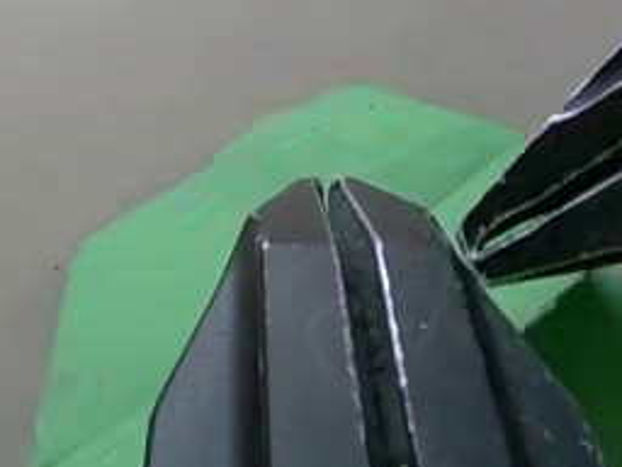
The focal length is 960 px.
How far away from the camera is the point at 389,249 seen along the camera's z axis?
0.247 ft

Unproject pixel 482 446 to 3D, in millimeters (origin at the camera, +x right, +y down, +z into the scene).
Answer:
(11, 13, 63)

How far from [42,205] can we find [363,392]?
0.123 meters

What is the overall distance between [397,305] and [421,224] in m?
0.011

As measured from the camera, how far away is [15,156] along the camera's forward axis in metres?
0.181

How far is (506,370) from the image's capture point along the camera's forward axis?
2.69 inches

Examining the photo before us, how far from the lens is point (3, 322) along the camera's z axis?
160mm

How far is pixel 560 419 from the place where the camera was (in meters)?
0.067

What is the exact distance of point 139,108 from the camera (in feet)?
0.633

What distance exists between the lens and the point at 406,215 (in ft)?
0.263

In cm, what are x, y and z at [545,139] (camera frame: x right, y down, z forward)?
(2.9, -1.2, 12.2)

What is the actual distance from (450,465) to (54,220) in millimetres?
127

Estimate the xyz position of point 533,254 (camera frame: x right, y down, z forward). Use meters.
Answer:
(0.027, 0.002, 0.120)

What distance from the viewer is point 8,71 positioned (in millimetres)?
190

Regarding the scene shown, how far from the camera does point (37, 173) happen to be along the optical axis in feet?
0.589

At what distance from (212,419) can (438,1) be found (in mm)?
176

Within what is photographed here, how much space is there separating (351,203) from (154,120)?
0.117 metres
